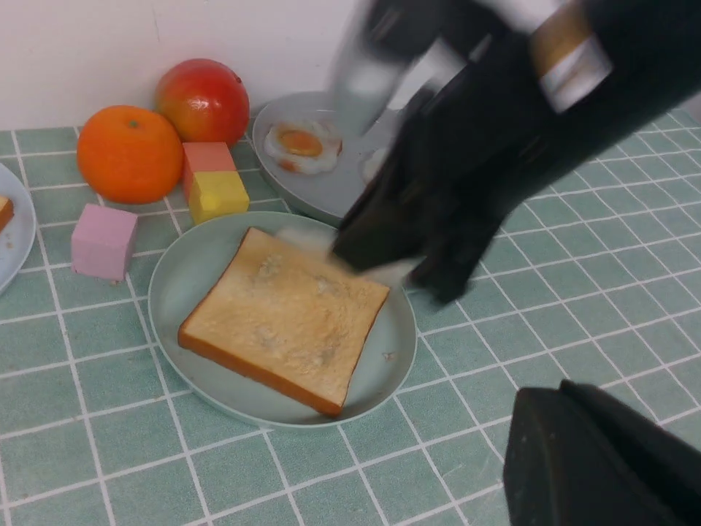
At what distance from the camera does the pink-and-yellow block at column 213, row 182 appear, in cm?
Its depth is about 49.2 centimeters.
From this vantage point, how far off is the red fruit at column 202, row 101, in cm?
Close to 51.5 centimeters.
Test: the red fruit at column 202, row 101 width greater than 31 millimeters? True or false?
True.
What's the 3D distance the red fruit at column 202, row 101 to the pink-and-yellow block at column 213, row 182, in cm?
My estimate is 7.1 centimeters.
